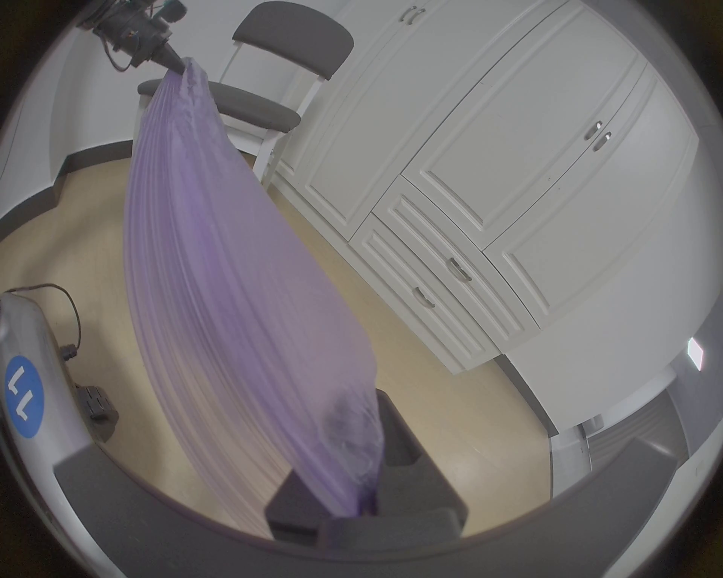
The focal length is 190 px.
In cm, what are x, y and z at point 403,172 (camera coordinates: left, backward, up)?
(-14.8, -61.9, 41.5)

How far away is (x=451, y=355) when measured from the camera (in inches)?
32.09

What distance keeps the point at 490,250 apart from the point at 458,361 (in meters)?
0.503

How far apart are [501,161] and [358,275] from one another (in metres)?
0.708

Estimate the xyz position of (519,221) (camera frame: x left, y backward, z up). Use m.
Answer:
(-0.513, -0.506, 0.223)

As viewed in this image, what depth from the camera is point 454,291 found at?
2.286 ft

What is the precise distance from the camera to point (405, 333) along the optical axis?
0.838 metres

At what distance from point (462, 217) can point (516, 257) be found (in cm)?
23.2

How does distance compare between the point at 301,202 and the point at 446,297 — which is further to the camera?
the point at 301,202

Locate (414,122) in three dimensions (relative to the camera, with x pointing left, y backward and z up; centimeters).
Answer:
(-18.2, -52.9, 57.2)

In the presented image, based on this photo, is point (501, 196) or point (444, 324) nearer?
point (501, 196)

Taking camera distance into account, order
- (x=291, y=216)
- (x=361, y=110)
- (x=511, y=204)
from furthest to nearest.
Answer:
(x=291, y=216), (x=361, y=110), (x=511, y=204)

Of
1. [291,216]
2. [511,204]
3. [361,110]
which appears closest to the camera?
[511,204]

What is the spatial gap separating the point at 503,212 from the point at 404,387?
0.688 metres

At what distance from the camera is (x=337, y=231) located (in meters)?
0.857

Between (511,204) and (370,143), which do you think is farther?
(370,143)

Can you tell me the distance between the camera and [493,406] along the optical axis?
0.928 meters

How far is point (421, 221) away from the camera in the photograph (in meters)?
0.659

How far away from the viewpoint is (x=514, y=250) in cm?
54.7

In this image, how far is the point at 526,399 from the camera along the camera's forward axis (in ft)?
4.011

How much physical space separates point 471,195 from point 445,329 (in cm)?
52.8

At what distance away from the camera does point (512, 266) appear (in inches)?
22.37

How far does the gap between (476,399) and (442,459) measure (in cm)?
46.9
